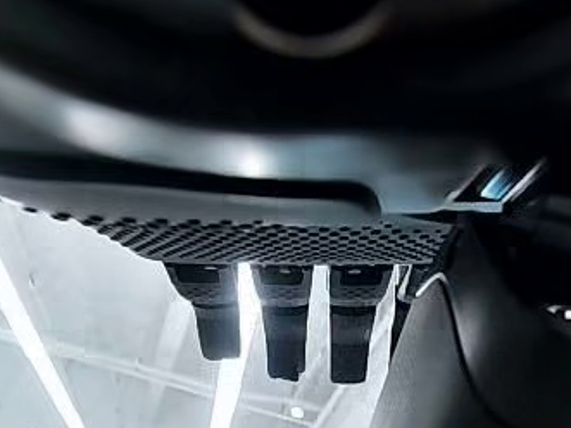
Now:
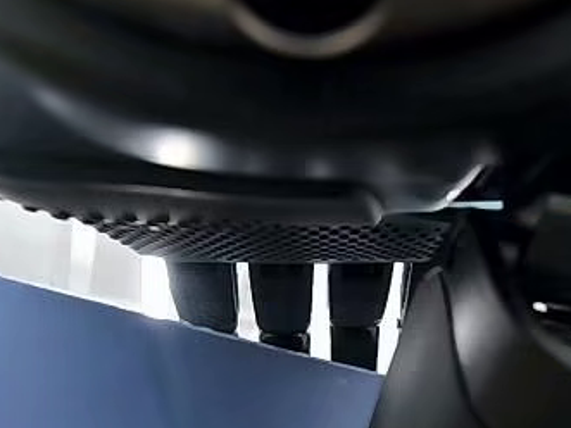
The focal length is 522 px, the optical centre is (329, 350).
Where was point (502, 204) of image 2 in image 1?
on the gripper
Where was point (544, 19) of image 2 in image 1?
on the gripper
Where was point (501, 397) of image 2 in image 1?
on the gripper
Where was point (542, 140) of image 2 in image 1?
on the gripper
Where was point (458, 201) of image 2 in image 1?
on the gripper
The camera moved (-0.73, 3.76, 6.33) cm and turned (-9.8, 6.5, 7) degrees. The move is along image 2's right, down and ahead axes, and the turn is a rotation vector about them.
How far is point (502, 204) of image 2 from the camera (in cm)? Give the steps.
In image 1: it moves with the camera, so can't triangulate
Estimated depth ≈ 5.6 cm
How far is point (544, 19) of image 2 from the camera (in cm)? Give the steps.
In image 1: it moves with the camera, so can't triangulate
Estimated depth ≈ 4.3 cm
